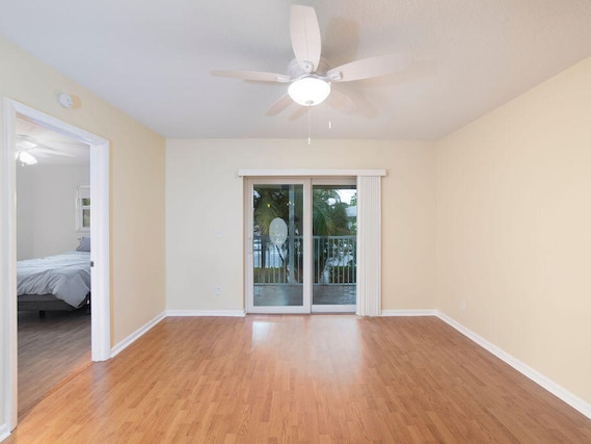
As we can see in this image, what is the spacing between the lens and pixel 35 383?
8.38 feet

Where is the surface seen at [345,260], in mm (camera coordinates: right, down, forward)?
(722, 557, 4568)

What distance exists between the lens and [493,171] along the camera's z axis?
123 inches

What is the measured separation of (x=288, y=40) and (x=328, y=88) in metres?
0.39

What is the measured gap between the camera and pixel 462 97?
9.24 ft

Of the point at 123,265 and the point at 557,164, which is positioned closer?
the point at 557,164

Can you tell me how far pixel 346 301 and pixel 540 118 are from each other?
10.2ft

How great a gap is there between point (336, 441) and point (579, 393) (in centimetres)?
178

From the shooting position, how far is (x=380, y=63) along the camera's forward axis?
69.0 inches

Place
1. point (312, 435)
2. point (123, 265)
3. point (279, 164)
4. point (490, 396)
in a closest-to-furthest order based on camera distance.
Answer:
point (312, 435), point (490, 396), point (123, 265), point (279, 164)

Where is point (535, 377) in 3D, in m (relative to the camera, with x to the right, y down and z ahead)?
(1.96, 1.27, 2.56)

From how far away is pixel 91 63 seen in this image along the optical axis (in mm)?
2286

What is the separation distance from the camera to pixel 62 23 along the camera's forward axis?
1.83 m

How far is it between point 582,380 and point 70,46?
410 cm

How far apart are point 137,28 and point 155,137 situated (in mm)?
2362

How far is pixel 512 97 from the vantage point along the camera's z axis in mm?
2796

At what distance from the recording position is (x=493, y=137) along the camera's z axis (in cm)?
313

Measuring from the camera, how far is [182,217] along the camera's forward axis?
14.3ft

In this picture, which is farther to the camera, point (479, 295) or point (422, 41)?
point (479, 295)

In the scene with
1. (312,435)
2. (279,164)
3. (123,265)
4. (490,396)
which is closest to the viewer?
(312,435)

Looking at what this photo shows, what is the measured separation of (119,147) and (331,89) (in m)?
2.25

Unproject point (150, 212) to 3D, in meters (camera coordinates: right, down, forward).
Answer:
(-1.79, -0.11, 3.93)

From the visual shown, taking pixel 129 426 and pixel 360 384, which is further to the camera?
pixel 360 384
